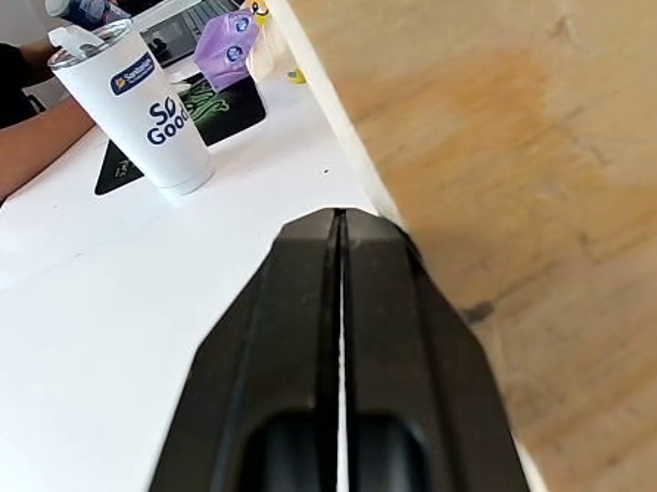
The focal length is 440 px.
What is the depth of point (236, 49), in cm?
65.0
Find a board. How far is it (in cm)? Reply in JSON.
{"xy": [533, 3], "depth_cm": 8.4}
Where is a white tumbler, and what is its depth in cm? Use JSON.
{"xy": [114, 77], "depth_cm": 41.0}
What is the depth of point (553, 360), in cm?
9.0
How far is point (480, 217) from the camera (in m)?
0.087
